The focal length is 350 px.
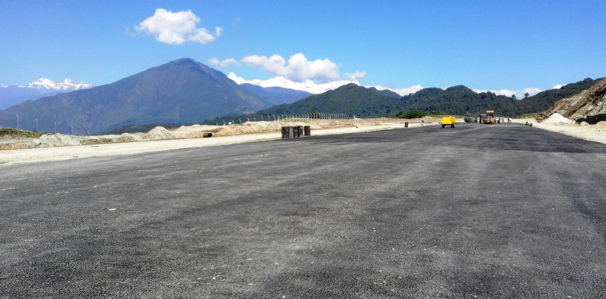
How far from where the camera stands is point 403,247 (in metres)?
4.60

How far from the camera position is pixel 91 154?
17500mm

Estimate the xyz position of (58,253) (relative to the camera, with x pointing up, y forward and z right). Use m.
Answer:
(-1.30, 4.40, -3.06)

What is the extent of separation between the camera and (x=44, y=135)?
25.4m

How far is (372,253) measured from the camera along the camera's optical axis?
4.41 meters

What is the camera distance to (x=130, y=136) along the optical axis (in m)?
30.4

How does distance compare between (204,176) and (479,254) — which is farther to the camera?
(204,176)

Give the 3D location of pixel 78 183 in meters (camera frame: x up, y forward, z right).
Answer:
(-0.88, 9.02, -5.76)

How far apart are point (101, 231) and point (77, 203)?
7.32ft

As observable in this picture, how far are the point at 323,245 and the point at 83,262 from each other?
2898 millimetres

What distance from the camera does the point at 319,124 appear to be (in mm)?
57312

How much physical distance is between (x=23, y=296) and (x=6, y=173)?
33.9ft

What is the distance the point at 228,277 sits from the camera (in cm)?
371

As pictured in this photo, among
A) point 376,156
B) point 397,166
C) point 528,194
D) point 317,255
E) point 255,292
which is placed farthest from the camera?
point 376,156

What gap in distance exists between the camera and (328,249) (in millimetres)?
4543

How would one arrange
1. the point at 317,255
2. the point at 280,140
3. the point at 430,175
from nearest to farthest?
1. the point at 317,255
2. the point at 430,175
3. the point at 280,140

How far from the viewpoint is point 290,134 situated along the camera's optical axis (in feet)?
99.3

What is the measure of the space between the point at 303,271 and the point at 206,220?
2487mm

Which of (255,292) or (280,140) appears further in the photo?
(280,140)

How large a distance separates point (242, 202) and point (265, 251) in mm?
2585

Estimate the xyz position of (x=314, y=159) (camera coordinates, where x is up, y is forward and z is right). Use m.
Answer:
(-0.40, 13.76, 0.46)

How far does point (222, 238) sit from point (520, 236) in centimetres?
427
